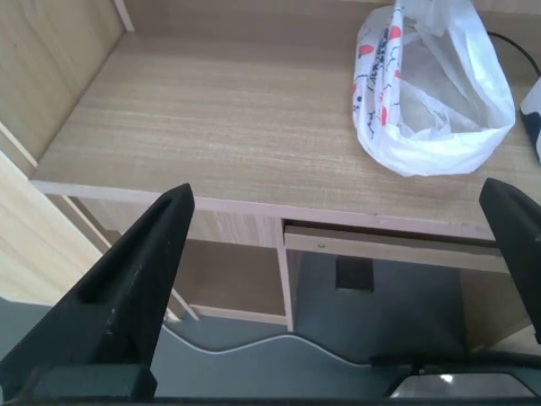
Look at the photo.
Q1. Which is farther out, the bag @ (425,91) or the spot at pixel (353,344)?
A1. The spot at pixel (353,344).

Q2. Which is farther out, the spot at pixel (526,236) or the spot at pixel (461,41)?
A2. The spot at pixel (461,41).

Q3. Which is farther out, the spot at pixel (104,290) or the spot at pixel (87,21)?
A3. The spot at pixel (87,21).

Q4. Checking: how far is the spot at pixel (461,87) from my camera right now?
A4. 52.9 cm.

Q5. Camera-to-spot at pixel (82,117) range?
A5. 54.2 cm.

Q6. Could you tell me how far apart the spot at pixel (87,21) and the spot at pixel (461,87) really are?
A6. 55.5 cm.

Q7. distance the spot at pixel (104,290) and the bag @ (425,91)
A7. 54.7 cm.

